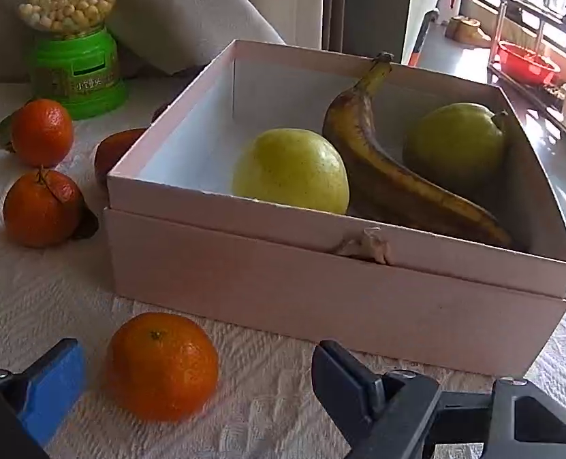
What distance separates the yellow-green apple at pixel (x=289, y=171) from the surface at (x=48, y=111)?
About 0.174 m, straight-line.
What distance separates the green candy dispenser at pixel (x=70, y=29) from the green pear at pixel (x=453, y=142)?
About 0.283 m, straight-line.
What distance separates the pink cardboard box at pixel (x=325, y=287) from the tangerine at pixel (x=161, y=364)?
About 0.070 m, straight-line.
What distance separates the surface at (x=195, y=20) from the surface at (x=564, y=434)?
About 0.368 m, straight-line.
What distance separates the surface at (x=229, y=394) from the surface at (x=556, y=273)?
About 0.138 m, straight-line.
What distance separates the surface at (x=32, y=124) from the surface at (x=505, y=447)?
About 0.315 m, straight-line.
